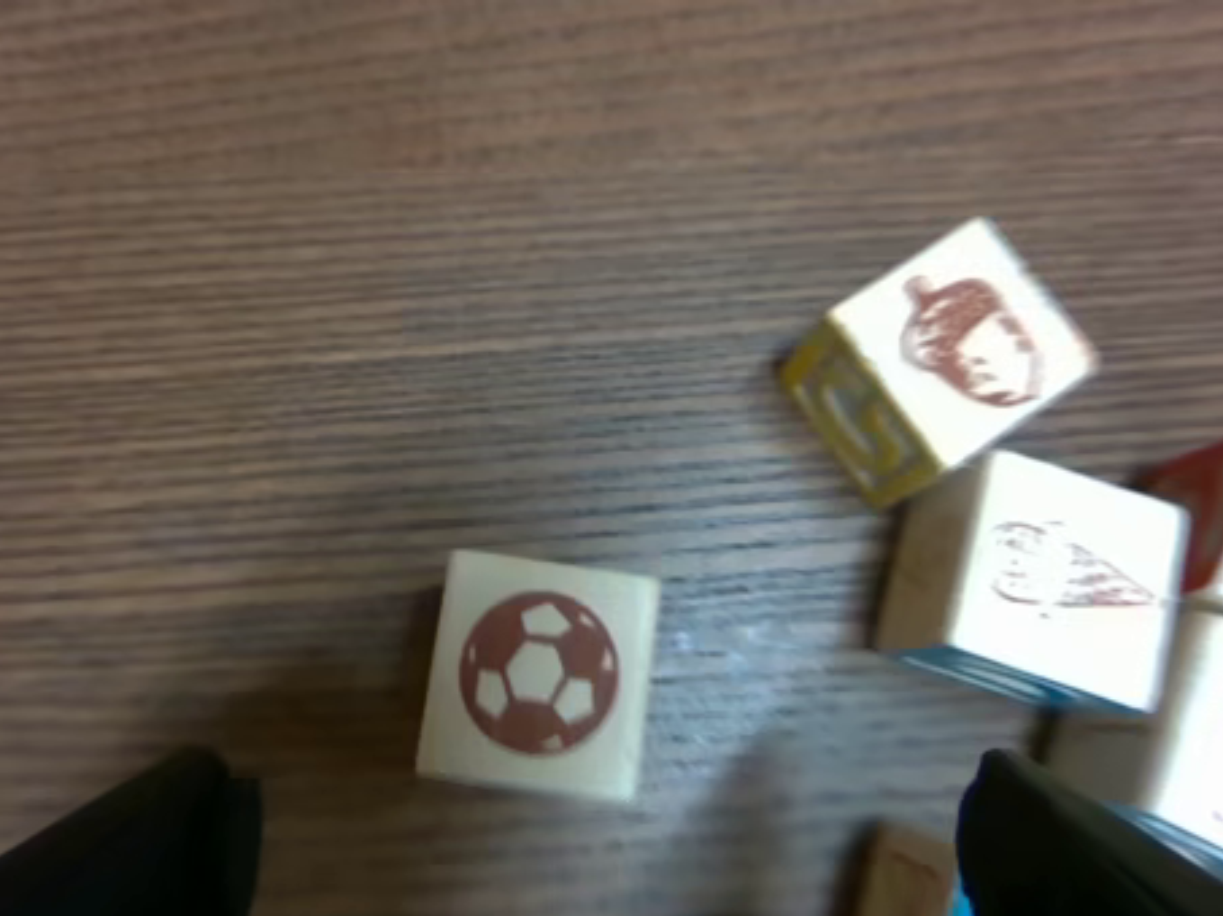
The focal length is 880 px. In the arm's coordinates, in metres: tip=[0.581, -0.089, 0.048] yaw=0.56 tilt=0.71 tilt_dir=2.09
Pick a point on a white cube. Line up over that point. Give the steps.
White cube: at (1027, 609)
Spot straight below the gripper: (563, 784)
Error right in the image ≈ 0.064 m
Error up in the image ≈ 0.023 m
Image right, in the arm's axes = (cos(yaw), sin(yaw)) = (cos(0.56), sin(0.56)) = (0.847, 0.531)
Image up, in the arm's axes = (-sin(yaw), cos(yaw)) = (-0.531, 0.847)
Move = error right × image right + error up × image up = 0.064 × (0.847, 0.531) + 0.023 × (-0.531, 0.847) = (0.042, 0.053) m
New position = tip + move = (0.581, -0.089) + (0.042, 0.053) = (0.623, -0.036) m
Distance to move = √(0.042² + 0.053²) = 0.068 m
Lined up before the move (within 0.02 m)? 0.068 ≥ 0.02, so no
